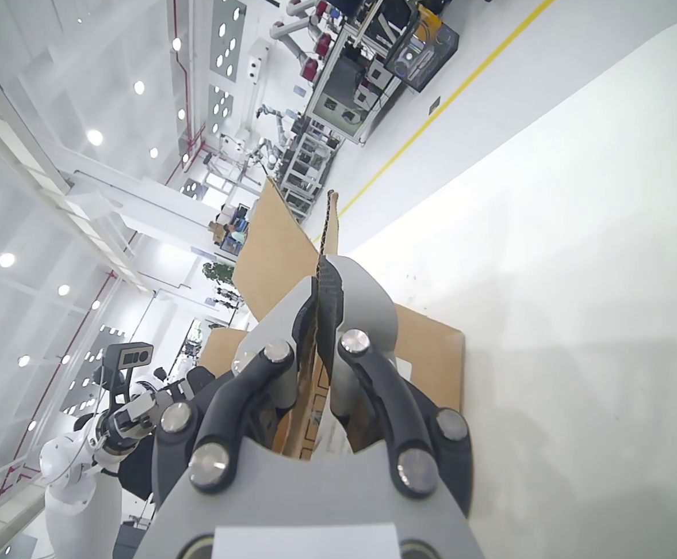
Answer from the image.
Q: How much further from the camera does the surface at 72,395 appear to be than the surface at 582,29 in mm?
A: 4704 mm
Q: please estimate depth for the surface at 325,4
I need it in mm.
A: 2907 mm
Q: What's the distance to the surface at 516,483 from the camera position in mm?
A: 201 mm
